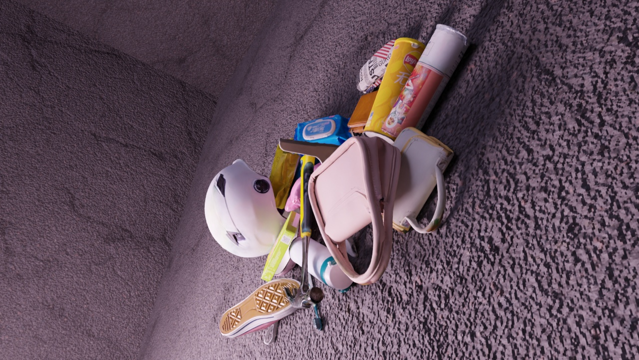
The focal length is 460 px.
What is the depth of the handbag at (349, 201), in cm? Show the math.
Edge pixels: (366, 136), (351, 281)
Actual size ≈ 24.6 cm
Apparent size = √((366 - 351)² + (281 - 136)²) = 146 px
Depth = focal length × actual size / apparent size = 460 × 24.6 / 146 = 77.5 cm
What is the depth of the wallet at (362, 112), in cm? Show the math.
Edge pixels: (368, 93), (352, 134)
Actual size ≈ 10.2 cm
Apparent size = √((368 - 352)² + (134 - 93)²) = 44 px
Depth = focal length × actual size / apparent size = 460 × 10.2 / 44 = 106.6 cm
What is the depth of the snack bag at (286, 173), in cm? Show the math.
Edge pixels: (291, 152), (276, 207)
Actual size ≈ 15.6 cm
Apparent size = √((291 - 276)² + (207 - 152)²) = 57 px
Depth = focal length × actual size / apparent size = 460 × 15.6 / 57 = 125.9 cm
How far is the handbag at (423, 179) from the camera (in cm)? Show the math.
Edge pixels: (421, 131), (420, 233)
Actual size ≈ 17.1 cm
Apparent size = √((421 - 420)² + (233 - 131)²) = 102 px
Depth = focal length × actual size / apparent size = 460 × 17.1 / 102 = 77.1 cm
